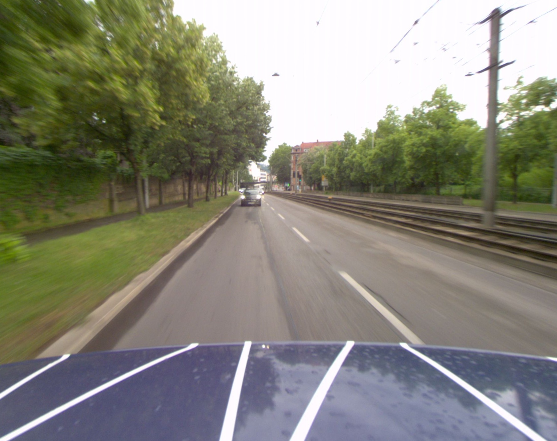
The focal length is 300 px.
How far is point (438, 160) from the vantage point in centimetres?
3331

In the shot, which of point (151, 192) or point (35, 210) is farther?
point (151, 192)

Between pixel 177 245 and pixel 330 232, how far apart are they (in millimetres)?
5502

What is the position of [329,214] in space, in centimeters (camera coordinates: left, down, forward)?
(-279, -43, 1792)

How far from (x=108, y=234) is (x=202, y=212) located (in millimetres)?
8449

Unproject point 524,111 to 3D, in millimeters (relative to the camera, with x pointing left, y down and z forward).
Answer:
(-17851, -8116, 23546)

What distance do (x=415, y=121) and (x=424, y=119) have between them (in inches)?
43.2

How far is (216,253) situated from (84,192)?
28.7 ft

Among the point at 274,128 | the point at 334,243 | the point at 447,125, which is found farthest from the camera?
the point at 447,125

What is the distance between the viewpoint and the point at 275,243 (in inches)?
363

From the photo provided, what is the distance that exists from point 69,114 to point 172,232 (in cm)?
486

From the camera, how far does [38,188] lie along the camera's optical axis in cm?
979

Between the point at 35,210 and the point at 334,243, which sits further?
the point at 35,210

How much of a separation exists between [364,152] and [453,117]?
20.6m

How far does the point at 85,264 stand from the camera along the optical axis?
5.35 metres

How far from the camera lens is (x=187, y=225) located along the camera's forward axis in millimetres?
11264

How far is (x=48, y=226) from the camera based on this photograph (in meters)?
10.3

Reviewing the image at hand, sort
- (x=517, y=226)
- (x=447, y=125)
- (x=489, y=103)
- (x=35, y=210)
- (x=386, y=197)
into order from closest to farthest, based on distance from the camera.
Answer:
(x=35, y=210) → (x=489, y=103) → (x=517, y=226) → (x=447, y=125) → (x=386, y=197)

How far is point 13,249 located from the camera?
466cm

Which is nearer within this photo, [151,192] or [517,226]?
[517,226]

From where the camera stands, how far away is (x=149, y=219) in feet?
42.6

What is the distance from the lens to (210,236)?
10.5m

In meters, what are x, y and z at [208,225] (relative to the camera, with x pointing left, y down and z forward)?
(3.05, 0.17, 12.73)
